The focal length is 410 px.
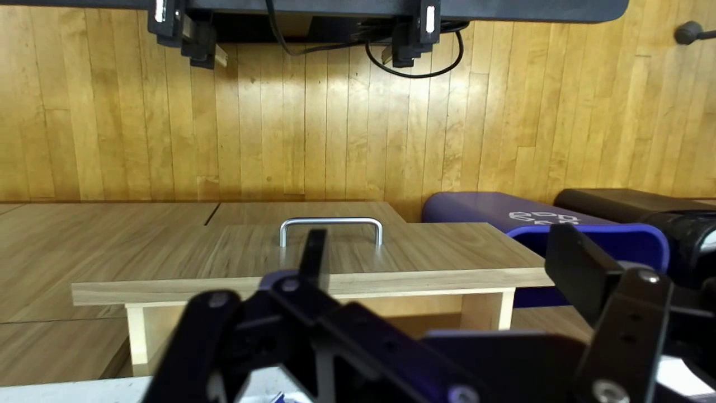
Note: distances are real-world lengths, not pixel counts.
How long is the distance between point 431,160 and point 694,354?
1.10 metres

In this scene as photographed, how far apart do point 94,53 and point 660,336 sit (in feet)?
3.99

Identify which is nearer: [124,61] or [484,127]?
[124,61]

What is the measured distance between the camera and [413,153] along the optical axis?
3.883ft

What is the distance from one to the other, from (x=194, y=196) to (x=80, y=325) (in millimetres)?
662

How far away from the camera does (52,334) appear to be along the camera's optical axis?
17.74 inches

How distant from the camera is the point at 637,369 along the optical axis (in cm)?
7.3

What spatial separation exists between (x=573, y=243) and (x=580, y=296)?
0.70 inches

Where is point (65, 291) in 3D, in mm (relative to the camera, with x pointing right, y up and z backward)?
(-397, -127, -547)

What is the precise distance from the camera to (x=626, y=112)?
1.27 metres

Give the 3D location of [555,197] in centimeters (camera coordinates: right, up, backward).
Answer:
(61.4, -0.4, -129.3)

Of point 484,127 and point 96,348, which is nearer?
point 96,348

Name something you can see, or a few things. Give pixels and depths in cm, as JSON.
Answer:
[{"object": "pulled-out drawer", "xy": [431, 246], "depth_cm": 44.3}]

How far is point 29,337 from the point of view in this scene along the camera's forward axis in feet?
1.47

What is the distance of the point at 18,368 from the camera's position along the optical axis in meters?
0.40

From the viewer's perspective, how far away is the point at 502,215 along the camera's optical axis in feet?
2.92

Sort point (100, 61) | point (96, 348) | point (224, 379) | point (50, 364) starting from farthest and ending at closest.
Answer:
point (100, 61)
point (96, 348)
point (50, 364)
point (224, 379)

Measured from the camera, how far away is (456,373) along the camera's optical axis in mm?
73
